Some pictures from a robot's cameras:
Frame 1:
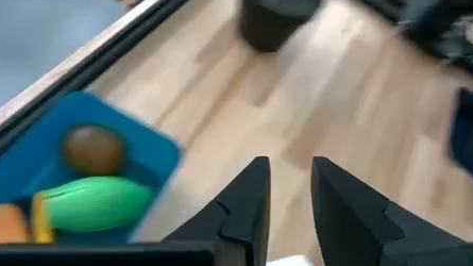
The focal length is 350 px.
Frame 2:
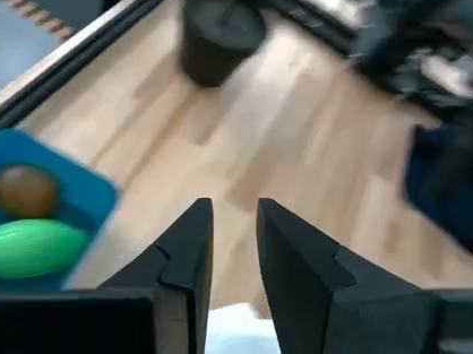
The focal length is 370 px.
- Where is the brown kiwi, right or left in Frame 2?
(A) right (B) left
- (B) left
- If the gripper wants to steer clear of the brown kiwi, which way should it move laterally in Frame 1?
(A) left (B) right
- (B) right
